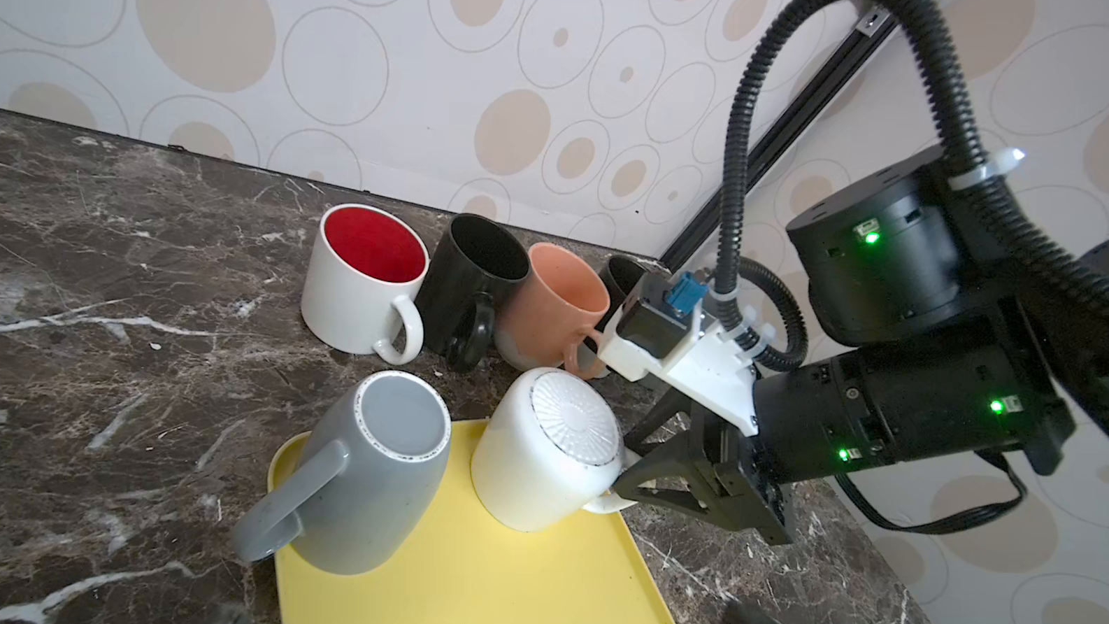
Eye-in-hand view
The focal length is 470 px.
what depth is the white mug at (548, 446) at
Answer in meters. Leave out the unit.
0.299

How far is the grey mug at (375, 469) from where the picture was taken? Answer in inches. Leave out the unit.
8.7

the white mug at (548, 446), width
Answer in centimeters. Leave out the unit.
9.0

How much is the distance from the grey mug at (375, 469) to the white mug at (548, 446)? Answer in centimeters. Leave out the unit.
12.0

